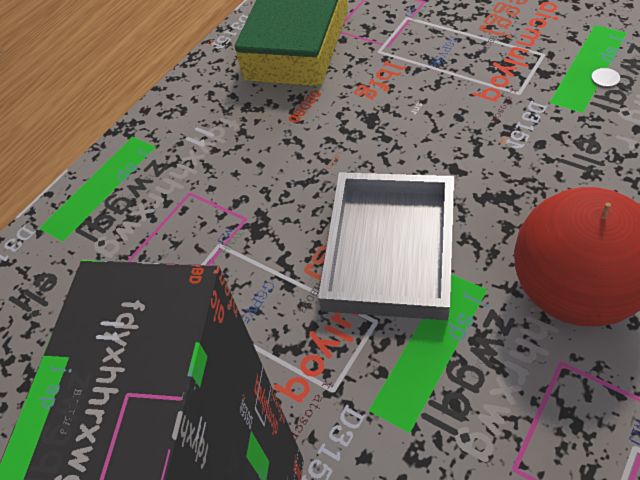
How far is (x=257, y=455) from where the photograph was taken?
0.773ft

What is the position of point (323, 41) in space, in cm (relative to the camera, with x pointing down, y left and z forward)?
(-15.5, -0.3, 49.4)

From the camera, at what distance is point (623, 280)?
1.022 ft

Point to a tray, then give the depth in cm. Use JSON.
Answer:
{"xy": [389, 246], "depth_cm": 40.5}

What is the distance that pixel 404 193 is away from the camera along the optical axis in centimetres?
42.9

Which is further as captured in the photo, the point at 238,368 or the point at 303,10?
the point at 303,10

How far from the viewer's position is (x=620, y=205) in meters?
0.324

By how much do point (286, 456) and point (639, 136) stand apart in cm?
32.8

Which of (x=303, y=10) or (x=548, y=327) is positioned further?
(x=303, y=10)

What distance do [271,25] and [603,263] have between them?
0.318 meters

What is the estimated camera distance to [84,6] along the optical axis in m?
1.857

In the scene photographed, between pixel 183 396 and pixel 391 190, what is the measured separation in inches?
11.44

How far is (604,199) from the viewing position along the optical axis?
0.327 m

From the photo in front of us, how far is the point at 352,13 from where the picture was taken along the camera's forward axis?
1.829 feet

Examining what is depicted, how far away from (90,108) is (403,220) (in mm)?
1365

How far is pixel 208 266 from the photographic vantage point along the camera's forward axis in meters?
0.183

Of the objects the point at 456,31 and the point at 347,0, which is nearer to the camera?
the point at 456,31

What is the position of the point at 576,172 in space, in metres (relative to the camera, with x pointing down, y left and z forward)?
(-0.046, -0.173, 0.427)
